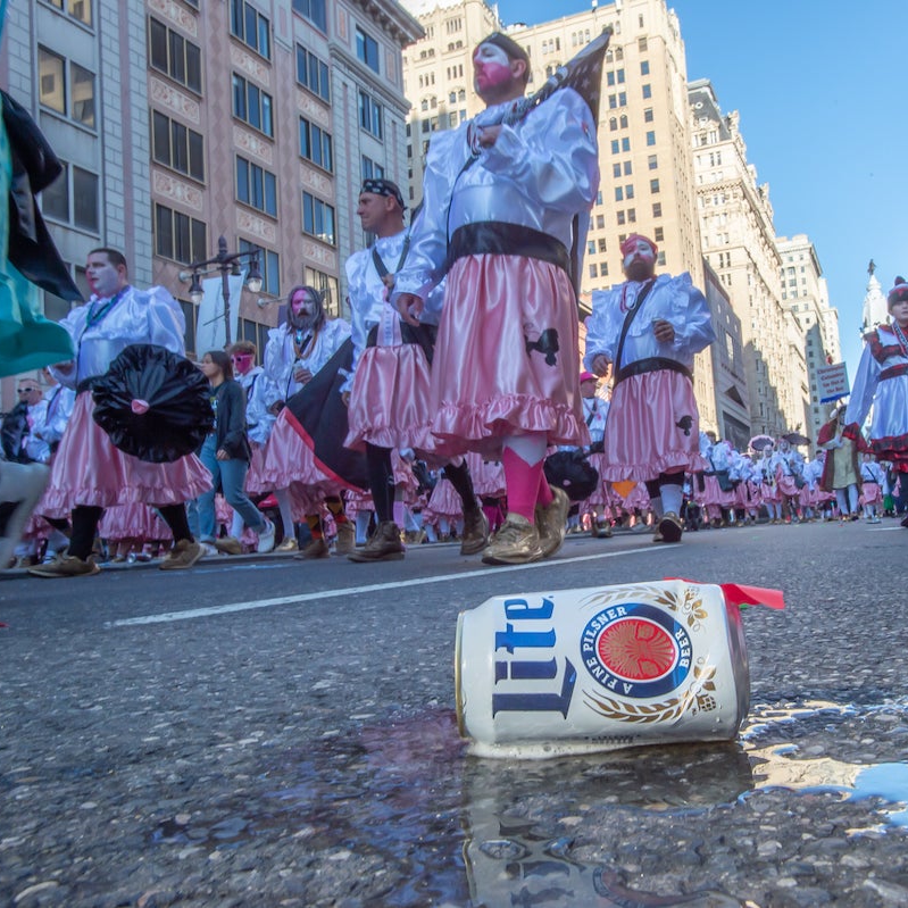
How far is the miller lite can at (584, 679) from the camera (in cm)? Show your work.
Edges: (455, 682), (746, 655)
True size ~ 31.1 cm
Size in pixels = sqrt((746 - 455)**2 + (682 - 655)**2) = 292 px
Focal length ~ 1040 px
Depth = focal length * true size / size in pixels = 1040 * 31.1 / 292 = 110.8 cm
